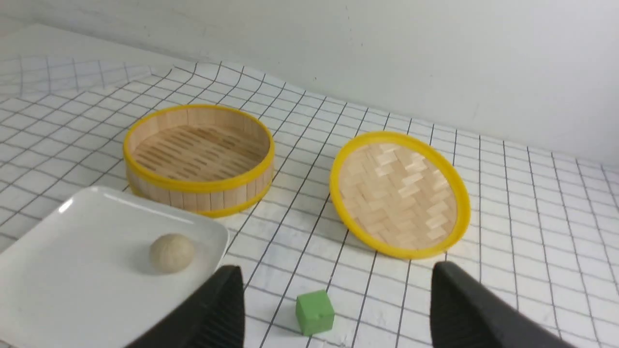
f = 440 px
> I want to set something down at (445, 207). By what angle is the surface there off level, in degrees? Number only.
20
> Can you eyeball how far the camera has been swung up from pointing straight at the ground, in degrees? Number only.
52
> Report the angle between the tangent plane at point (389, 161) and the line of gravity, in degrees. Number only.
59
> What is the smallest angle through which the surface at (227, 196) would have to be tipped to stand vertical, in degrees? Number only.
0
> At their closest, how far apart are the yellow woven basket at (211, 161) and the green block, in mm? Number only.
187
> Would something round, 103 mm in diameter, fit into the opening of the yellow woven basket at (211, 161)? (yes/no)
yes
